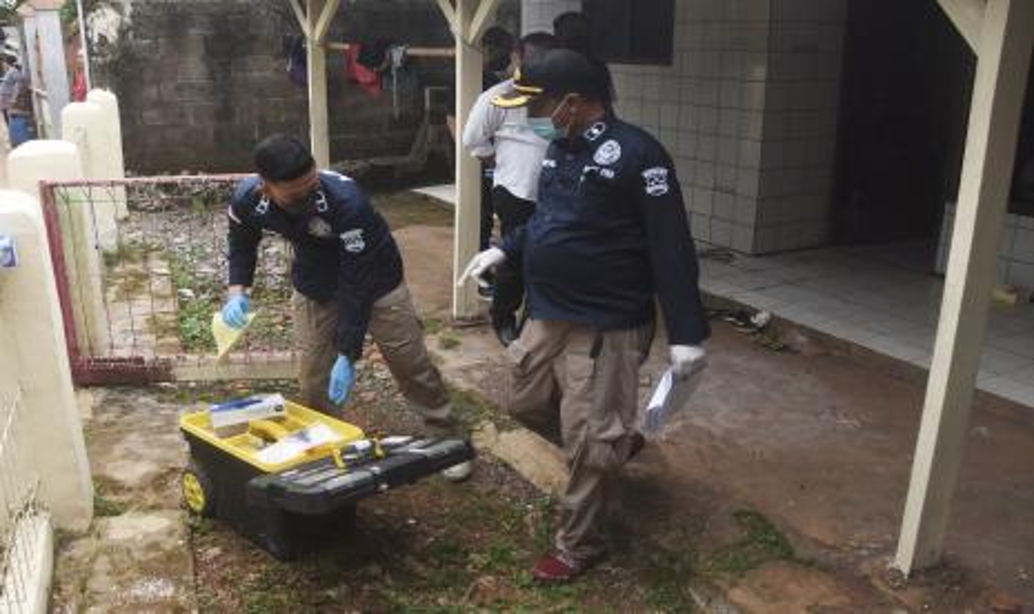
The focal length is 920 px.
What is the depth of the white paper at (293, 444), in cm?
327.9
